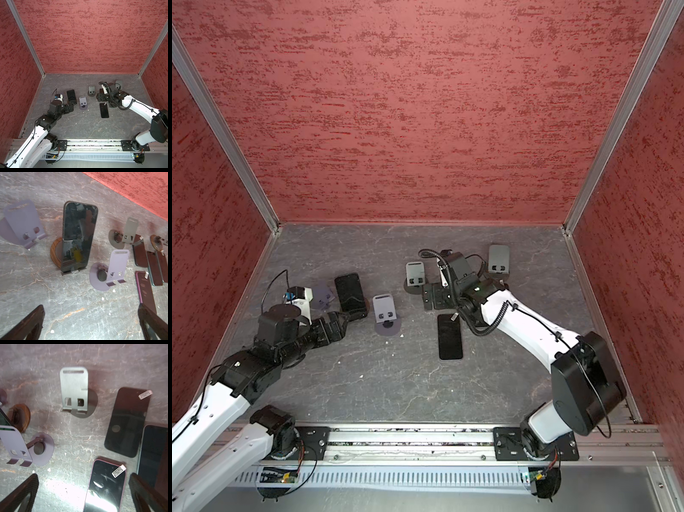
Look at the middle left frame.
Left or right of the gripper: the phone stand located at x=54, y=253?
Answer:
left
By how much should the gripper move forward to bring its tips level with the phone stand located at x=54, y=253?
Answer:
about 0.165 m
